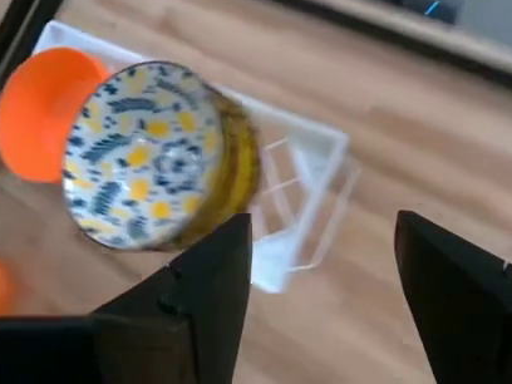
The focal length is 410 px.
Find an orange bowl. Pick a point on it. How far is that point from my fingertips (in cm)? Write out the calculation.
Where the fingertips would meet: at (330, 228), depth ≈ 10.9 cm
Orange bowl: at (39, 108), depth ≈ 38.1 cm
Forward = object depth - fingertip depth = 38.1 - 10.9 = 27.2 cm
Right of the fingertips ≈ -24.7 cm
Down from the fingertips ≈ -6.6 cm
Straight-line distance = √(forward² + right² + down²) = √(27.2² + (-24.7)² + (-6.6)²) = 37.3 cm
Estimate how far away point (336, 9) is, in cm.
50.1
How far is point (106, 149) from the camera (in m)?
0.273
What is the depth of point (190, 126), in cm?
25.6
